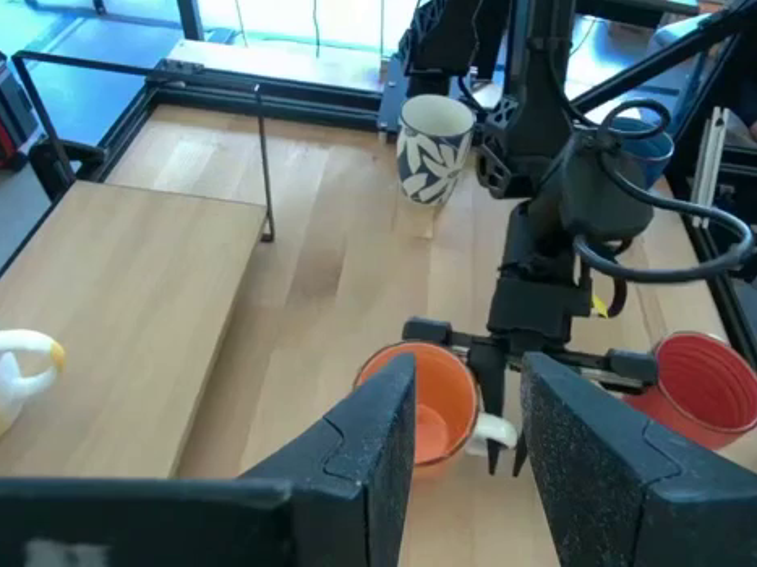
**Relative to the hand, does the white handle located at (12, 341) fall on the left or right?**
left

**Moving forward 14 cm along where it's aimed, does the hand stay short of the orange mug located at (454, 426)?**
yep

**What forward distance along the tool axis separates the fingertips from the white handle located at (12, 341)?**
approx. 18.9 cm

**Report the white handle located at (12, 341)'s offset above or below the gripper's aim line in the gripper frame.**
8.8 cm down

